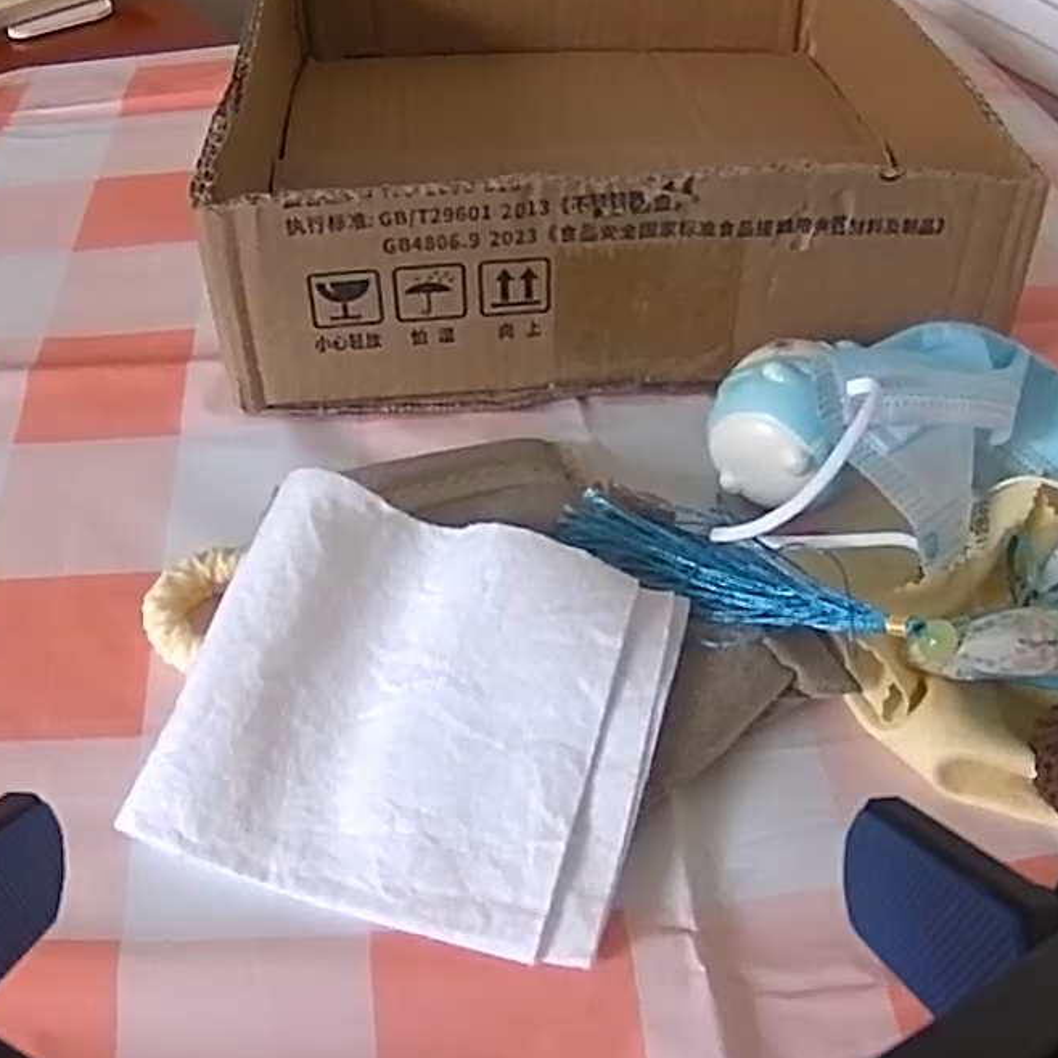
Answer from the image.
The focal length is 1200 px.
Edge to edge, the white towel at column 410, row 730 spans one hundred five millimetres.
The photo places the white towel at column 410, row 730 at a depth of two hundred sixty-six millimetres.
